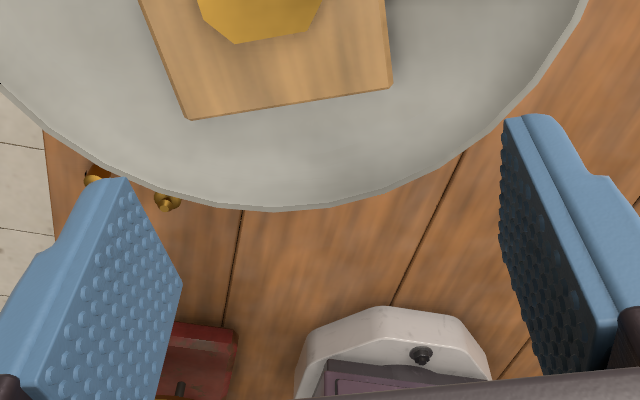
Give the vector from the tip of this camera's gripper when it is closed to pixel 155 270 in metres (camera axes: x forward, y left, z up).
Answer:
(0.001, 0.040, -0.014)

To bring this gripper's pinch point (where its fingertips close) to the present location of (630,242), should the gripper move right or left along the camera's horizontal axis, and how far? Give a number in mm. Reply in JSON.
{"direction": "right", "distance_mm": 46}

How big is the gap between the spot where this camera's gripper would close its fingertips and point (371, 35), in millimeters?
83

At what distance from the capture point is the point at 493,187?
1.702ft

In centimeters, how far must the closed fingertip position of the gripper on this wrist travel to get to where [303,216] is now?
41.3

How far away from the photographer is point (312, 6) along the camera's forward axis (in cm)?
17.8

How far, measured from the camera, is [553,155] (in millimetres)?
101

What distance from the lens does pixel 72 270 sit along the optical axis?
0.338 feet

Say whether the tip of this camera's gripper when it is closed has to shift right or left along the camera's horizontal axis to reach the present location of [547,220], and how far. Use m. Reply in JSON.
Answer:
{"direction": "right", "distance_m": 0.037}

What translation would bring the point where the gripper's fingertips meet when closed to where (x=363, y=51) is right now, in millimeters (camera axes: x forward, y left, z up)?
(60, -14, 54)

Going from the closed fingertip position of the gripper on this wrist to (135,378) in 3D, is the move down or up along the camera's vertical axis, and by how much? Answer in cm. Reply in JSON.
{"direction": "down", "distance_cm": 3.4}

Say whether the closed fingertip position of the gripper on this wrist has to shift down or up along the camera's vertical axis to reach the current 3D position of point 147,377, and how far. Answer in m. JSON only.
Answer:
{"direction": "down", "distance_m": 0.036}

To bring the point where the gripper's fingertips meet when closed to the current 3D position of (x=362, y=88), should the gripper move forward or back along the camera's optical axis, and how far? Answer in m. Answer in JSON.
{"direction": "forward", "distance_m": 0.070}

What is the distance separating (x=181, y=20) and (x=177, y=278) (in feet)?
0.298

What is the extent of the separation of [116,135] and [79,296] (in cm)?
14.1

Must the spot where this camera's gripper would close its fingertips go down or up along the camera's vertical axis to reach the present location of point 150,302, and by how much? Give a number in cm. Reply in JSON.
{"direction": "down", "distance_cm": 2.1}

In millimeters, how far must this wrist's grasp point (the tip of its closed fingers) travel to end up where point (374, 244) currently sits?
442

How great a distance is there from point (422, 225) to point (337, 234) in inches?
3.35

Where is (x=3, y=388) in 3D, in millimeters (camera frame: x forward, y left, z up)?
(83, 48, -28)

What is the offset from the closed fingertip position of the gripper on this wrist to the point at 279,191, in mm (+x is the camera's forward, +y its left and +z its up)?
(111, 18, 6)
